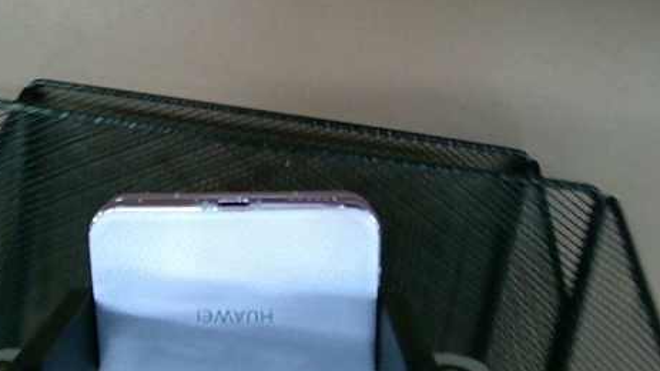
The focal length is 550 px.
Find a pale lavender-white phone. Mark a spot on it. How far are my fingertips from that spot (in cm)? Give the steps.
Where the fingertips would meet: at (242, 313), depth ≈ 16.4 cm
Pale lavender-white phone: at (234, 310), depth ≈ 14.5 cm
Forward = object depth − fingertip depth = 14.5 − 16.4 = -1.9 cm
Right of the fingertips ≈ -0.1 cm
Down from the fingertips ≈ -0.8 cm
Total distance = √(forward² + right² + down²) = √((-1.9)² + (-0.1)² + (-0.8)²) = 2.1 cm
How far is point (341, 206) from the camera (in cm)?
14.2
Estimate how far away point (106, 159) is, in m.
0.262
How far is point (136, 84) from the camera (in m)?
0.261
